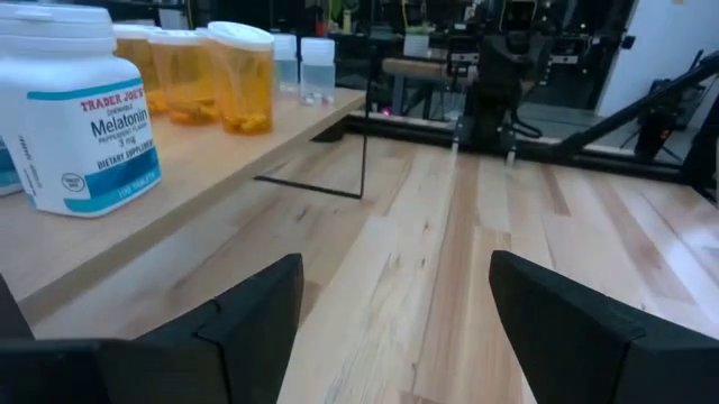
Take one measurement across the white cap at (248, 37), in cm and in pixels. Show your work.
Real size ≈ 4.3 cm
Edge pixels: (208, 29), (273, 42)
Apparent size = √((273 - 208)² + (42 - 29)²) = 66 px
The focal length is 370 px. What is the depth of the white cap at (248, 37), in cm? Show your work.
Distance = focal length × real size / apparent size = 370 × 4.3 / 66 = 24.1 cm
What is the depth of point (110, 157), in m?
0.159
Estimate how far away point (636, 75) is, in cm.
311.8
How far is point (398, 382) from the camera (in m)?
0.262
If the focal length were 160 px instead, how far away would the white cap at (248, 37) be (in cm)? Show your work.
Distance = focal length × real size / apparent size = 160 × 4.3 / 66 = 10.4 cm
